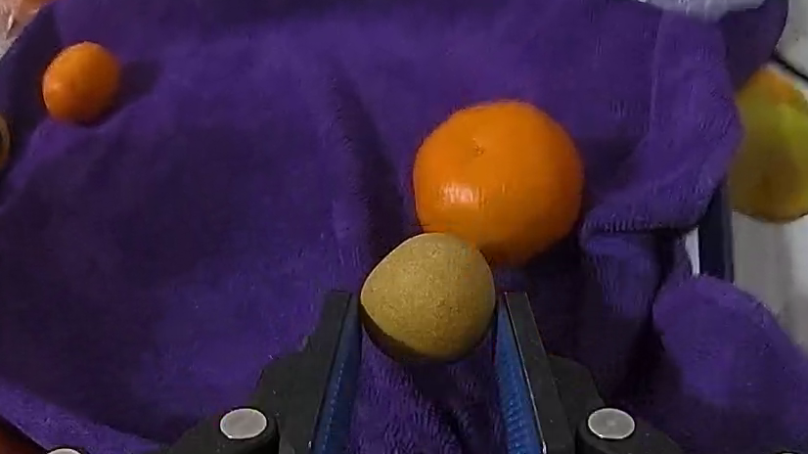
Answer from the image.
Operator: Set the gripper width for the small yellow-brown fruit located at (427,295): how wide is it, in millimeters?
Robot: 26mm
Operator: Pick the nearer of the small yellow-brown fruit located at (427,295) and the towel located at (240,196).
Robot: The small yellow-brown fruit
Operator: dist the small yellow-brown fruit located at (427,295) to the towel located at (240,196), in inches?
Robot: 4.4in
